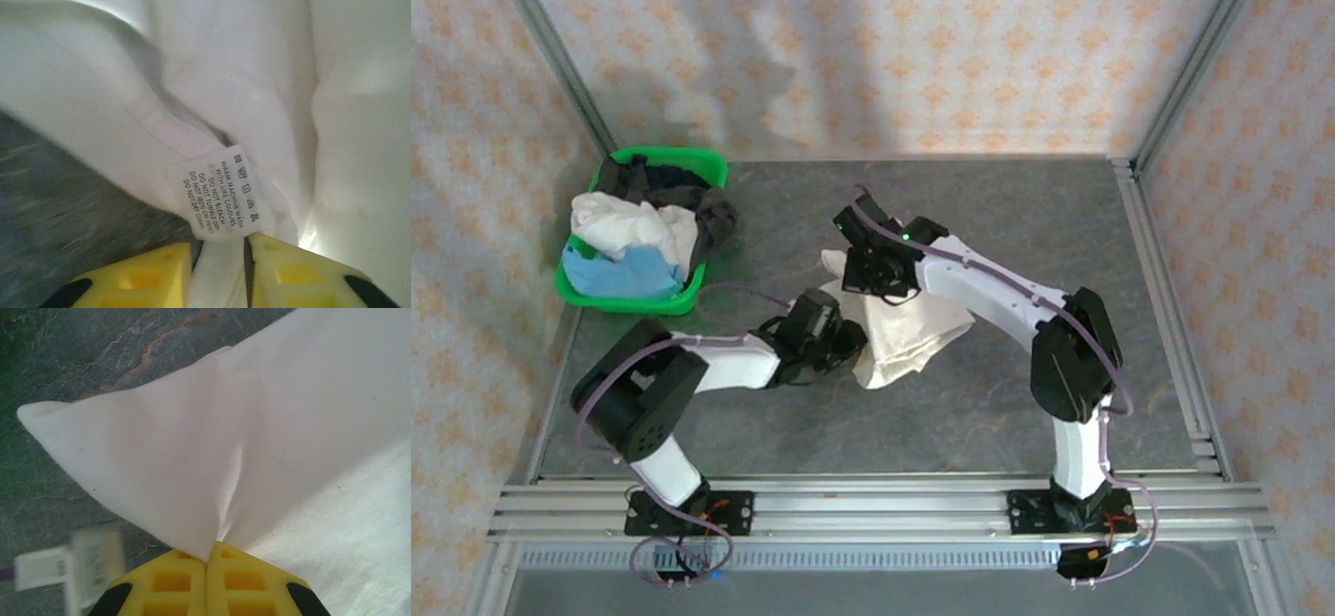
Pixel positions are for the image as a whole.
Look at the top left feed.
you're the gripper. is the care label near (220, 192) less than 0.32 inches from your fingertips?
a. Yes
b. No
b
